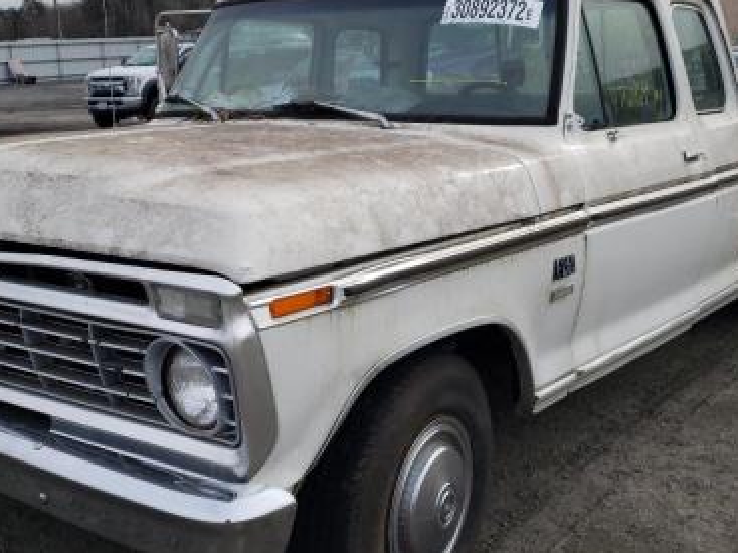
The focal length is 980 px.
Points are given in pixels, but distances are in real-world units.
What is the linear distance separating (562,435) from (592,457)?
10.3 inches

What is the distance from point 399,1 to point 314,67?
0.44 meters

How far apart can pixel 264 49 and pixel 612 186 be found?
1564mm

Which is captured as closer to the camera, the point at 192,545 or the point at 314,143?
the point at 192,545

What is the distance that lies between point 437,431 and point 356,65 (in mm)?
1619

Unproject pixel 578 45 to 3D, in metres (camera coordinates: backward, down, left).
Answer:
(-3.62, -0.84, -0.76)

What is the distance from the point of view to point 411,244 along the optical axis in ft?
8.73

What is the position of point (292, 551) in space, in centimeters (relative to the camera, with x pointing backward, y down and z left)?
(-270, 77, 21)

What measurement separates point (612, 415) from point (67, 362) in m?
3.02

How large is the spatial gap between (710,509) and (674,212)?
46.3 inches

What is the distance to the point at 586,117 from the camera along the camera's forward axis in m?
3.64

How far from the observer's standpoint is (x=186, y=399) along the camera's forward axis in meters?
2.31

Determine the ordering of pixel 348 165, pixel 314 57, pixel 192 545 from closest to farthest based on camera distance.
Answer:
pixel 192 545
pixel 348 165
pixel 314 57

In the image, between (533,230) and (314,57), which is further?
(314,57)

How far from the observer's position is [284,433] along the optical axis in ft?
7.57

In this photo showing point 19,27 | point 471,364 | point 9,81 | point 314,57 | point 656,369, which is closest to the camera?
point 471,364

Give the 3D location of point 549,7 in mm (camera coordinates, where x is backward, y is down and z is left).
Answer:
(-3627, -987, -660)

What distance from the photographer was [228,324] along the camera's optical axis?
2139mm

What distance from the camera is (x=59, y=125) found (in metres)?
20.2

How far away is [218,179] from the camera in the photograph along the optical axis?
8.06 feet

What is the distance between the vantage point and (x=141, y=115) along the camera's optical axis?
779 inches

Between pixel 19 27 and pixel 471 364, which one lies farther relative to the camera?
pixel 19 27

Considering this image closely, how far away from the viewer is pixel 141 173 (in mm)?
2508
